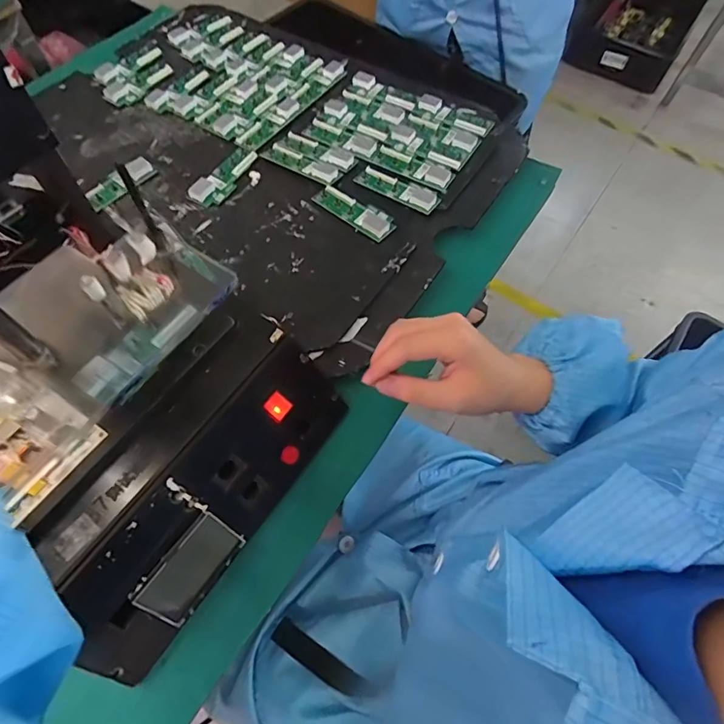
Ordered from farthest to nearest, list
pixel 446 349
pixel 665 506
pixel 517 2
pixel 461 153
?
1. pixel 517 2
2. pixel 461 153
3. pixel 446 349
4. pixel 665 506

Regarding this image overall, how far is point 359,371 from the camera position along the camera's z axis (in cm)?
43.3

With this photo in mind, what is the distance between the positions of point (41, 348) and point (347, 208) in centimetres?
33.6

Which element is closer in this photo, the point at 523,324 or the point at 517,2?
the point at 517,2

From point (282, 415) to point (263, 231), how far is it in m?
0.236

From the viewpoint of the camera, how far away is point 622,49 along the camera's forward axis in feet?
6.151

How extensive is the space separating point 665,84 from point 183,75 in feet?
6.869

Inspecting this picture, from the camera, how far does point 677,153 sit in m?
1.812

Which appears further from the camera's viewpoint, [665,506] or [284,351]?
[284,351]

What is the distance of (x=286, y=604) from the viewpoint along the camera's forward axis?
20.87 inches

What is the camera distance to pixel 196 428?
1.127 ft

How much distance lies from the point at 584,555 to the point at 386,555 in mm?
339

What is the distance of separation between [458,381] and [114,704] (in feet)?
1.053

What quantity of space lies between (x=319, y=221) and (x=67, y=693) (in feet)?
1.487

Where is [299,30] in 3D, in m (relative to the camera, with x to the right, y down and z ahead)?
(-0.147, -0.781, 1.096)

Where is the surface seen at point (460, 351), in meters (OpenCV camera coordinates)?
(0.069, -0.007, 0.326)

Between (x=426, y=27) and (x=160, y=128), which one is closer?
(x=160, y=128)

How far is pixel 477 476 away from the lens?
1.873 ft

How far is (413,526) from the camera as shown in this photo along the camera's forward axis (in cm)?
55.6

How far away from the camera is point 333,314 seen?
460 millimetres

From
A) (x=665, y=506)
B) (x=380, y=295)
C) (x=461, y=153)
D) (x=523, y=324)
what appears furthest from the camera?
(x=523, y=324)

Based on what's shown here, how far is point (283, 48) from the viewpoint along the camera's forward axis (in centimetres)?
66.3

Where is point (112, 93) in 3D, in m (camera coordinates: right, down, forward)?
(-0.327, -0.352, 0.608)
